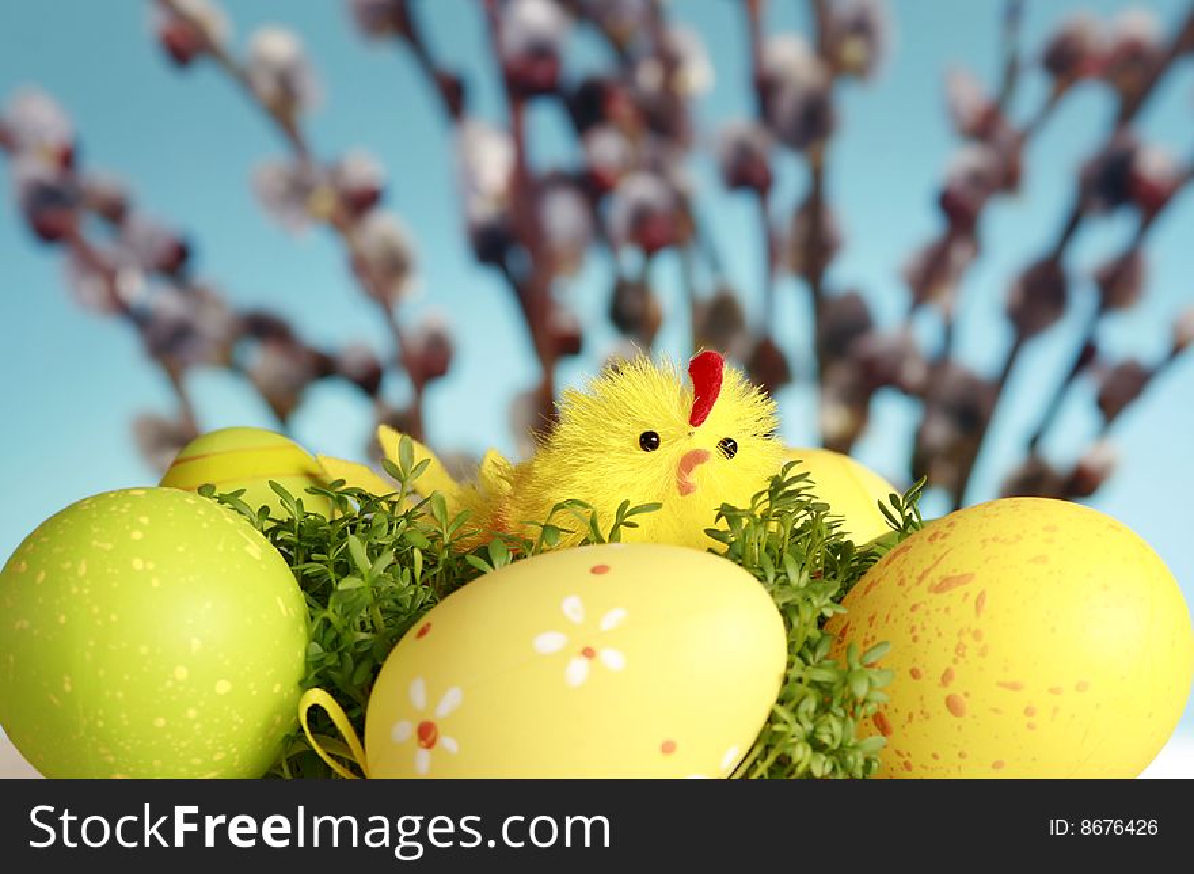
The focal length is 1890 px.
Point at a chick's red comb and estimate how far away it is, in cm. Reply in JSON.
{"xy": [704, 384], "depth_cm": 26.6}
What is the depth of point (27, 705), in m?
0.239
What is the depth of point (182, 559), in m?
0.238
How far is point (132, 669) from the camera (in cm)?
23.3
